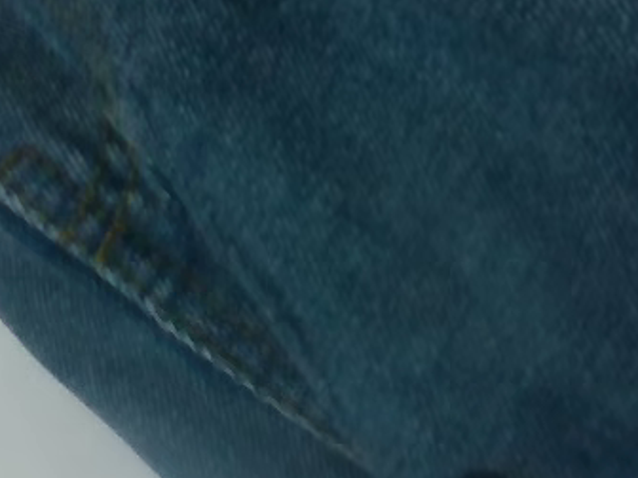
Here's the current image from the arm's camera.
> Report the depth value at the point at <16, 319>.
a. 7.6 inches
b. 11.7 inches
a
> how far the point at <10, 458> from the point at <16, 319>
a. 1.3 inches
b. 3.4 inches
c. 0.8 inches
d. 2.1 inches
a
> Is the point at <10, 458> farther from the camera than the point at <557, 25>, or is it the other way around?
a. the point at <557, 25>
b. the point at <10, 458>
b
